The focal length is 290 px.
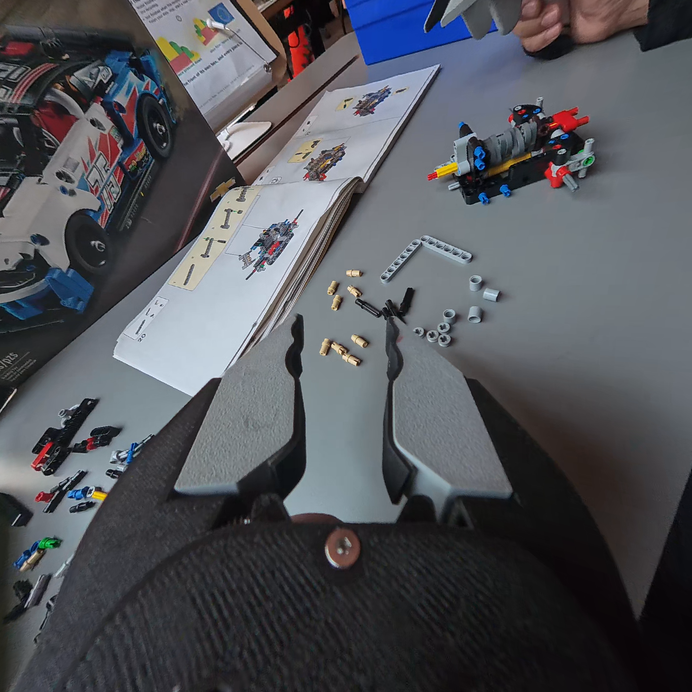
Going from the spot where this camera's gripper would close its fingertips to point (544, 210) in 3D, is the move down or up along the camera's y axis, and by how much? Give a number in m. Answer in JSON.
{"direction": "up", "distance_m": 0.083}

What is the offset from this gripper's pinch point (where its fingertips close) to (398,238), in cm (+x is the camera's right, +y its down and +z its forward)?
(4.5, -7.8, 9.8)

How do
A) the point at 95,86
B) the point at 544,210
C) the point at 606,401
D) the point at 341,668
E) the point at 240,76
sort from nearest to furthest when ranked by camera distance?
the point at 341,668
the point at 606,401
the point at 544,210
the point at 95,86
the point at 240,76

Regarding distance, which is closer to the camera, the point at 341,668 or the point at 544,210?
the point at 341,668

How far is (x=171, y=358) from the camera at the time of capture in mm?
270

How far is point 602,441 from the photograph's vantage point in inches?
5.15

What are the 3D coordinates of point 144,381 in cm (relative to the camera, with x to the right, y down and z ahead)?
(-18.6, 3.3, 26.7)

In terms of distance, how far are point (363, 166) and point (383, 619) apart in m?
0.37

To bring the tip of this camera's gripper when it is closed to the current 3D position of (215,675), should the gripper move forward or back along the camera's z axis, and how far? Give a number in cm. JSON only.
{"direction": "back", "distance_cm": 11.4}

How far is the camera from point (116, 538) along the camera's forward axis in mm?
55

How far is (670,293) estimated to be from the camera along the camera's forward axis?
0.15m

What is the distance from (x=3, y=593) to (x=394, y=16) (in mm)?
779

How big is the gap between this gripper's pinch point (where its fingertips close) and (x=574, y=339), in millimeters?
125

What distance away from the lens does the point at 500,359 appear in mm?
166

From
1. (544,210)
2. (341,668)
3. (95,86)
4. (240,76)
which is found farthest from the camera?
(240,76)

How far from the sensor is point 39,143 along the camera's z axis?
27.4 centimetres

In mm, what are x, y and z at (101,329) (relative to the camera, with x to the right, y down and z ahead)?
(-295, -20, 350)

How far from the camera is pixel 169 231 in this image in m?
0.37

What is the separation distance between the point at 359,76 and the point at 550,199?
0.49m

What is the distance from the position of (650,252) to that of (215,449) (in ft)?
0.80

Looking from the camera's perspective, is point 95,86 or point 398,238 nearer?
point 398,238

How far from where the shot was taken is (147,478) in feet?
0.21

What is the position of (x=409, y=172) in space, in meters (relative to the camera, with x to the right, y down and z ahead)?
(0.065, -0.177, 0.297)

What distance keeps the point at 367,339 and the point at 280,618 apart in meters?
0.17

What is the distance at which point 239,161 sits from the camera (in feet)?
1.63

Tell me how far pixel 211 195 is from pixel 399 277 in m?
0.31

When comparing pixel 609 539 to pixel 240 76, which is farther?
pixel 240 76
